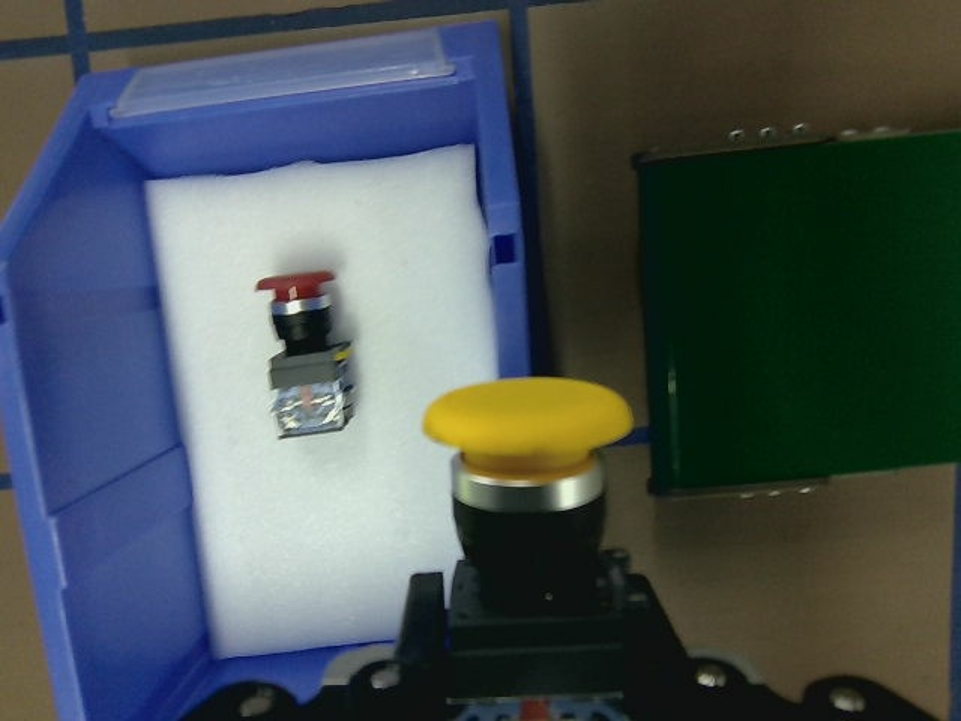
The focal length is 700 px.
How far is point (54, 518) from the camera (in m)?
0.27
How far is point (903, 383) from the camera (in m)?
0.32
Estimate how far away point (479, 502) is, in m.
0.13
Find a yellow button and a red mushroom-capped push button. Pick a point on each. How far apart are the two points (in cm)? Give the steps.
Yellow button: at (515, 427), depth ≈ 12.6 cm
Red mushroom-capped push button: at (298, 286), depth ≈ 32.6 cm
Difference in the image plane ≈ 10.4 cm
Depth difference = 32.6 − 12.6 = 20.0 cm
Distance = √(difference in the image plane² + depth difference²) = √(10.4² + 20.0²) = 22.5 cm
